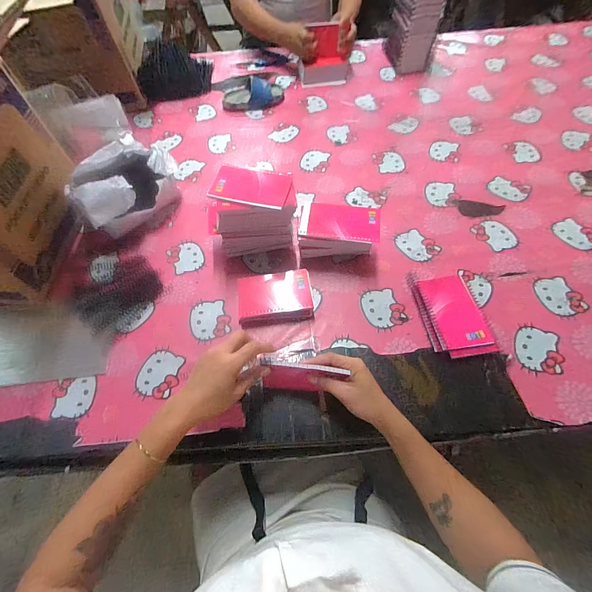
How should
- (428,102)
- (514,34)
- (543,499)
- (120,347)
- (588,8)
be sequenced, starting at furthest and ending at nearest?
(588,8) → (543,499) → (514,34) → (428,102) → (120,347)

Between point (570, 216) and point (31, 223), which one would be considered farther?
point (570, 216)

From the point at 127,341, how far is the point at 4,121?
1.373ft

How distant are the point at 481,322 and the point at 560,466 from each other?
51.38 inches

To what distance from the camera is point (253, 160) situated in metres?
0.79

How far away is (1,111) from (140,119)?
0.44 m

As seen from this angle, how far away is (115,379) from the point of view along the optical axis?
0.51 m

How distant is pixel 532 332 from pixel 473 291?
0.11 metres

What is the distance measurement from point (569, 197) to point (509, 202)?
14.6cm

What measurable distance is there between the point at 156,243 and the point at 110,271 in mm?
110

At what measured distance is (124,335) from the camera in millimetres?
551

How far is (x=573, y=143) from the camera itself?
81.0 centimetres

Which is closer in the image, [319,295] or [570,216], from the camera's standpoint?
[319,295]

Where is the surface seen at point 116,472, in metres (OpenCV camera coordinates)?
(-0.210, 0.205, 0.343)

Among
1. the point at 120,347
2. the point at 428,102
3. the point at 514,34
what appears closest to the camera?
the point at 120,347

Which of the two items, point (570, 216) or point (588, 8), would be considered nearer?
point (570, 216)

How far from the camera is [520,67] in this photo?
3.281ft

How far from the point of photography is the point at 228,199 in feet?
1.70

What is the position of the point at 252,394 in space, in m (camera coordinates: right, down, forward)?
(-0.074, 0.162, 0.501)

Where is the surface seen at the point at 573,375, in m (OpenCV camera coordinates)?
(0.445, 0.130, 0.533)

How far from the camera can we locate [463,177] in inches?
29.94

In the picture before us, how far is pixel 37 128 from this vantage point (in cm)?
54.9

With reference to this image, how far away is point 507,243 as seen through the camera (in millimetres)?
661
